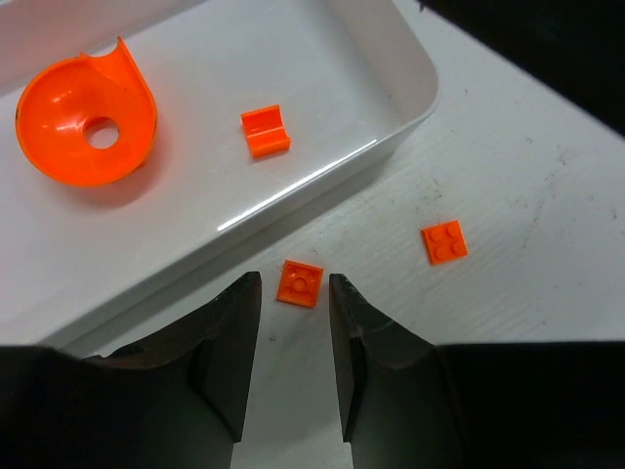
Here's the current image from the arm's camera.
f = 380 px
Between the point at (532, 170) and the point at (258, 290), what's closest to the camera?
The point at (258, 290).
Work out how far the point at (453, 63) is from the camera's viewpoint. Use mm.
176mm.
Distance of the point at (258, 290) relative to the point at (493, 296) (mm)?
102mm.
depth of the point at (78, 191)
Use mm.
149mm.
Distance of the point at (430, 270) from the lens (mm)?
164mm.
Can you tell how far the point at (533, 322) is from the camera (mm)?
167mm.
